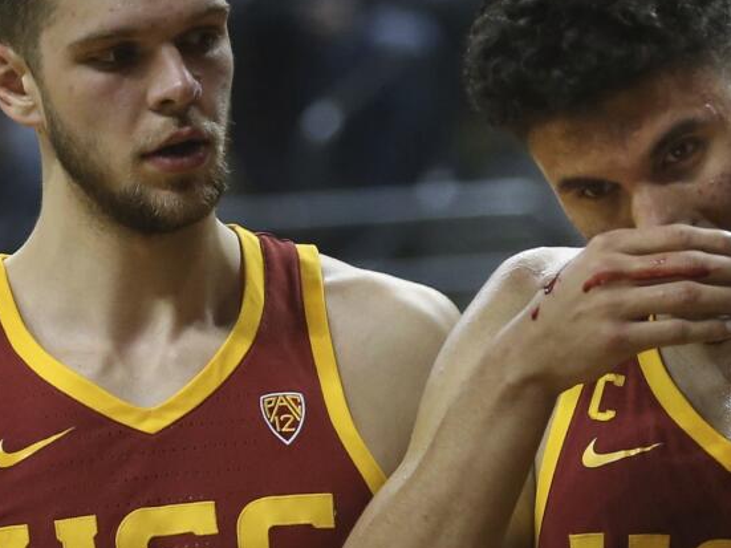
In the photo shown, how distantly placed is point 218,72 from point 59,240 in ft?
1.43

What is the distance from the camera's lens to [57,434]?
709 centimetres

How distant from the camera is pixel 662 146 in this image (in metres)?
6.48

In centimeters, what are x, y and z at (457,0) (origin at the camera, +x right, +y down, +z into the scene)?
(39, -117, 1943)

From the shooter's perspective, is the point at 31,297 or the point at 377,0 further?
the point at 377,0

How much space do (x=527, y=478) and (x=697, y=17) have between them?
2.46 feet

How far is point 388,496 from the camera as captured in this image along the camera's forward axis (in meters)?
6.70

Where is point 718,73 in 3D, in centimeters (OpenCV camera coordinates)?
(52, -29, 664)

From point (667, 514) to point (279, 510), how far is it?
0.66 meters

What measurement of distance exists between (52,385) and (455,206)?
921cm

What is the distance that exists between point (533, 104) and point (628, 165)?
0.18 metres

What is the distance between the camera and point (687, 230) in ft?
20.6

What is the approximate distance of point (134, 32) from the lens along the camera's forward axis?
23.1 feet

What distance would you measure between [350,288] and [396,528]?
1.00m

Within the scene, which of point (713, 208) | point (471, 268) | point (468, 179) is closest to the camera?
point (713, 208)

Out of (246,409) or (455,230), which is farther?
(455,230)

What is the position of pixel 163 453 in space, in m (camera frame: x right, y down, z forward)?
(-0.32, 0.28, 7.09)

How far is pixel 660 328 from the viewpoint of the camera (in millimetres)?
6269

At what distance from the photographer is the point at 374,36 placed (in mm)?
19173

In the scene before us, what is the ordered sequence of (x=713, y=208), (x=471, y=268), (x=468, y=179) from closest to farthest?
(x=713, y=208) < (x=471, y=268) < (x=468, y=179)

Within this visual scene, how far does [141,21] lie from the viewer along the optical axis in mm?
7015

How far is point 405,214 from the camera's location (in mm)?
16708

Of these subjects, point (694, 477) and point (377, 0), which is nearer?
point (694, 477)
